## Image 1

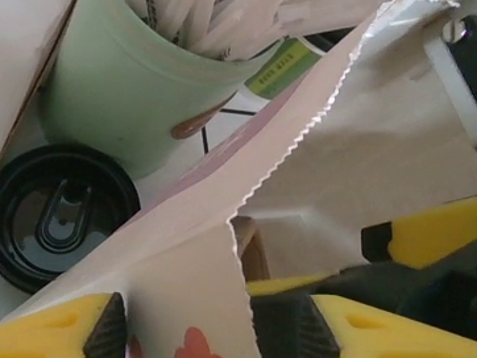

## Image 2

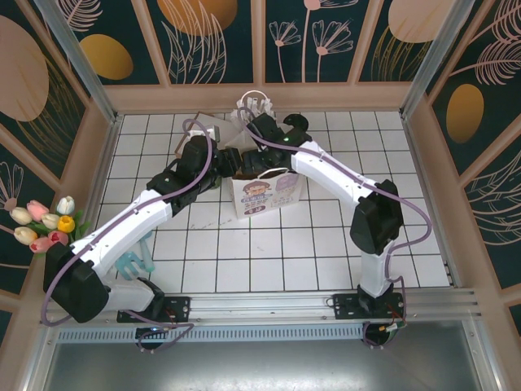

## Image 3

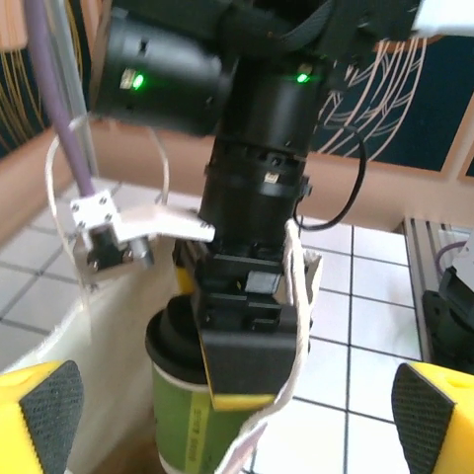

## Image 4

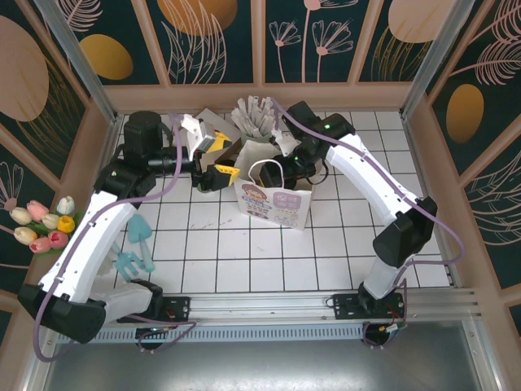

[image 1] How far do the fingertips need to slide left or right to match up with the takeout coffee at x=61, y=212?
9.1 cm to the left
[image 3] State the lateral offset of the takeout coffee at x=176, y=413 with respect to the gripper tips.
3.7 cm to the left
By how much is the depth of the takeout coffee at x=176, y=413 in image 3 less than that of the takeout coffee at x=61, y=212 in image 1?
6.9 cm
